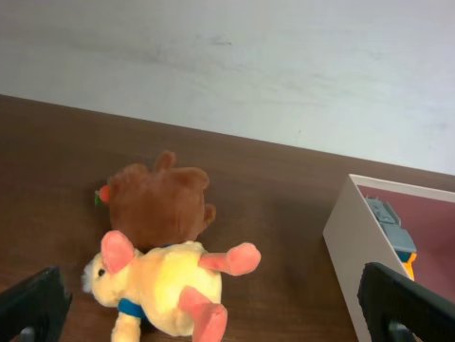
finger alignment to the yellow plush at pixel (162, 285) ... 3.8 centimetres to the left, 9.7 centimetres down
the brown plush at pixel (160, 213) lateral position vs fingertips ... 5.2 centimetres to the left
jaw tips to the yellow plush at pixel (162, 285) forward along the gripper's axis ... 9.0 centimetres
